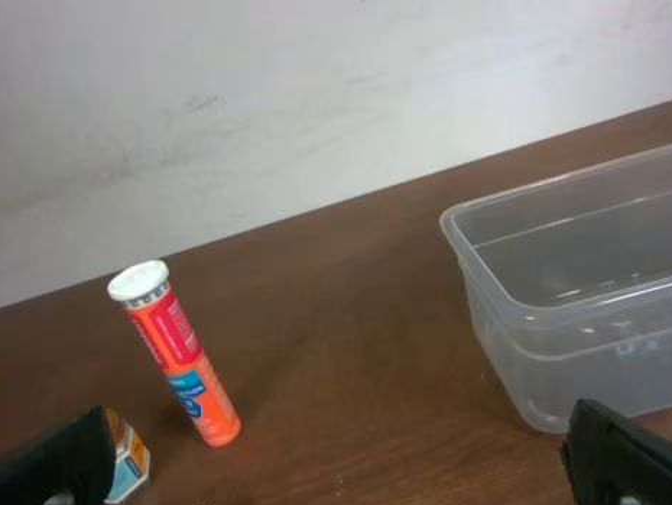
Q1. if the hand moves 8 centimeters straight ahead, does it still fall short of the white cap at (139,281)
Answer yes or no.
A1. Yes

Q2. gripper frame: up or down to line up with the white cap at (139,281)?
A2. In the end effector's frame, the vertical direction toward the white cap at (139,281) is down.

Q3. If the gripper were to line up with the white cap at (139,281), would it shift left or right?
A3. Left, no doubt.

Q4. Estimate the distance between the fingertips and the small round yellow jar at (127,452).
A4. About 25.6 centimeters from the small round yellow jar at (127,452).

